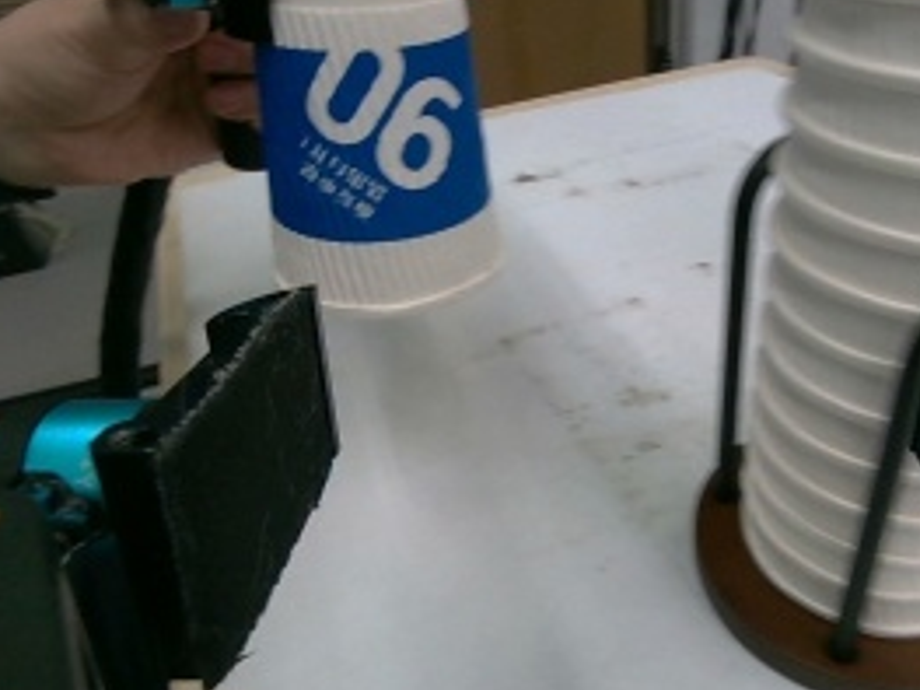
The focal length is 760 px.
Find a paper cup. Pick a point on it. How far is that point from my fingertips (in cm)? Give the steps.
Where the fingertips would meet: at (622, 414), depth ≈ 11.2 cm
Paper cup: at (376, 148), depth ≈ 21.3 cm
Ahead = object depth - fingertip depth = 21.3 - 11.2 = 10.1 cm
Right of the fingertips ≈ -6.1 cm
Down from the fingertips ≈ -6.9 cm
Distance = √(ahead² + right² + down²) = √(10.1² + (-6.1)² + (-6.9)²) = 13.7 cm
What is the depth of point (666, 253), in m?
0.420
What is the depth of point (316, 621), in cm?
23.9
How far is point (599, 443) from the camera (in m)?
0.298
